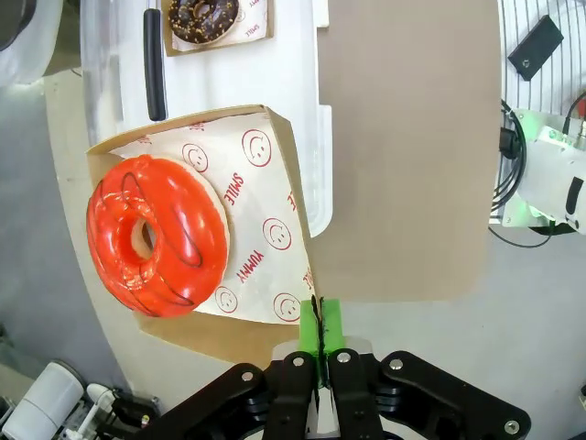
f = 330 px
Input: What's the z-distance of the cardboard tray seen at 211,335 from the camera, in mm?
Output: 201 mm
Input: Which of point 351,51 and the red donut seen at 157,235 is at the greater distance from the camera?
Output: point 351,51
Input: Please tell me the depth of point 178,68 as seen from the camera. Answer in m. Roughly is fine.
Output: 0.40 m
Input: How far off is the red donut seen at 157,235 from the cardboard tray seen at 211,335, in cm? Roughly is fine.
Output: 8 cm
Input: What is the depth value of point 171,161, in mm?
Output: 152 mm
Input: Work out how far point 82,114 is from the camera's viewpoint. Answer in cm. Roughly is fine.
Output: 133 cm
